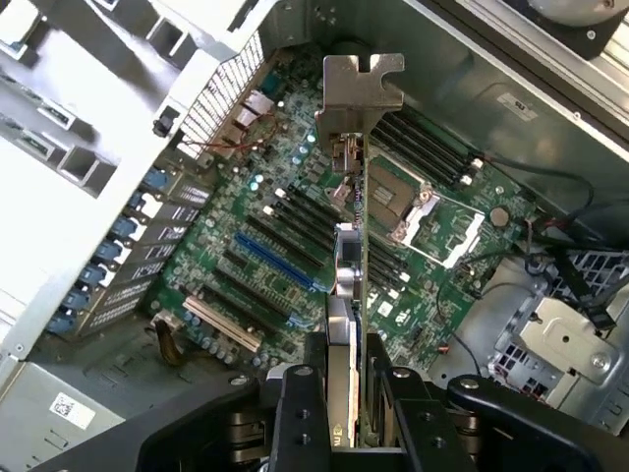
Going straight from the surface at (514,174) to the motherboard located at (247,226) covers 11in.
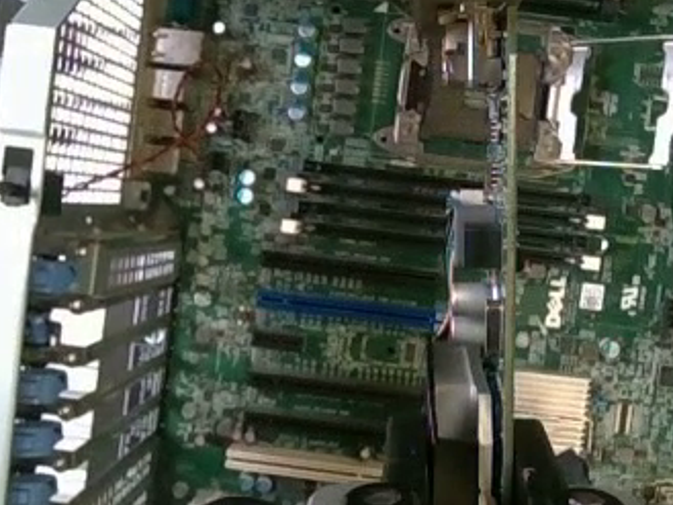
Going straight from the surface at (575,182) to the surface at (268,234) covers 6in.
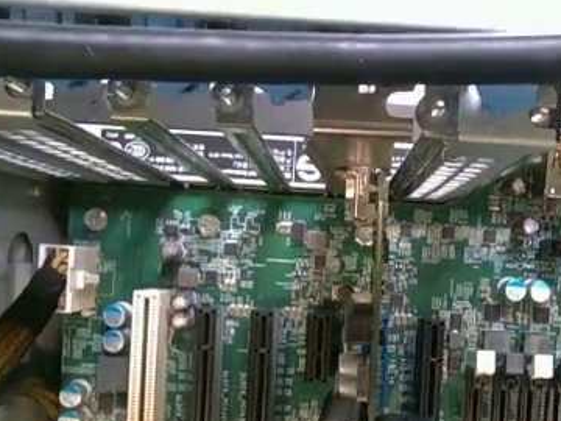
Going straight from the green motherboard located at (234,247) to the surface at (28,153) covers 3in.
